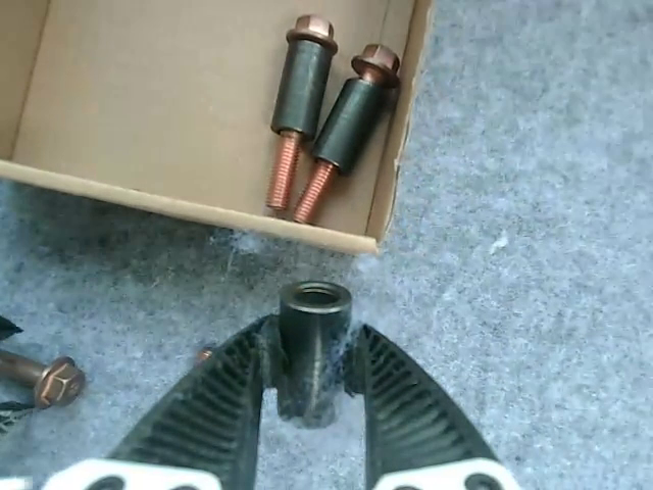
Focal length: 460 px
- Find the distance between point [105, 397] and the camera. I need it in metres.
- Maybe 0.185 metres.
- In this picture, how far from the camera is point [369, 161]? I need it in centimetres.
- Depth: 18.7 centimetres.
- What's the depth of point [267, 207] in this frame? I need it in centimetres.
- Maybe 18.6 centimetres.
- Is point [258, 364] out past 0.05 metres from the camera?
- yes
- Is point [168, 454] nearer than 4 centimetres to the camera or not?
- no
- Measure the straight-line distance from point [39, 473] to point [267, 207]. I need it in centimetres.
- 14.0 centimetres
